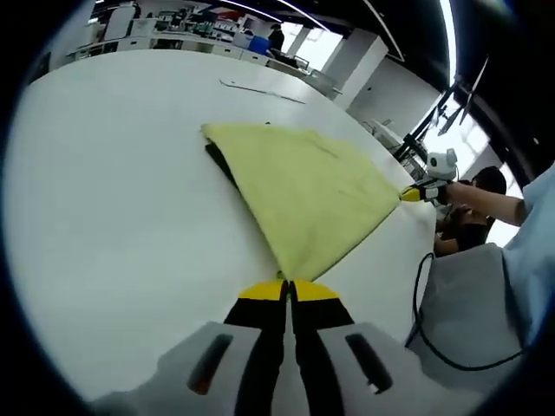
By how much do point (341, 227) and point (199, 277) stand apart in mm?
150

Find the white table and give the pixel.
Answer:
(113, 198)

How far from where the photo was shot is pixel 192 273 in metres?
0.101

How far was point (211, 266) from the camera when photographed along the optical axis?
11.0 centimetres

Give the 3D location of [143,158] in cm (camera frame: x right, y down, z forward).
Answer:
(-13.6, -4.4, 13.2)

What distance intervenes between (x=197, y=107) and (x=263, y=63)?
2406 millimetres

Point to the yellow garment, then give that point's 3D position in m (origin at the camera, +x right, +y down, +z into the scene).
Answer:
(303, 185), at (0.021, -0.022, 0.210)

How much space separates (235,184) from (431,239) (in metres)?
0.465

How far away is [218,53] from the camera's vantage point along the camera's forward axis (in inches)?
58.67

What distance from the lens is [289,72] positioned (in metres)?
2.328

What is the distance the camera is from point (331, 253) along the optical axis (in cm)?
16.4

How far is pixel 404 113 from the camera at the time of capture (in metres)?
3.611

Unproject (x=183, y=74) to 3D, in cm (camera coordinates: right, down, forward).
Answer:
(-25.1, -31.7, 31.1)

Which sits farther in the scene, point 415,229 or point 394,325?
point 415,229

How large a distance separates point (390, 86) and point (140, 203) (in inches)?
220.38

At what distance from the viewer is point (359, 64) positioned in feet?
9.981

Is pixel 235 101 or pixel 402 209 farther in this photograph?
pixel 402 209

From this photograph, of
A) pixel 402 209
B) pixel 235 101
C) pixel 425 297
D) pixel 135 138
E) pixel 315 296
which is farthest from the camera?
pixel 402 209

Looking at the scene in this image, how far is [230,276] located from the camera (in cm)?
11.2
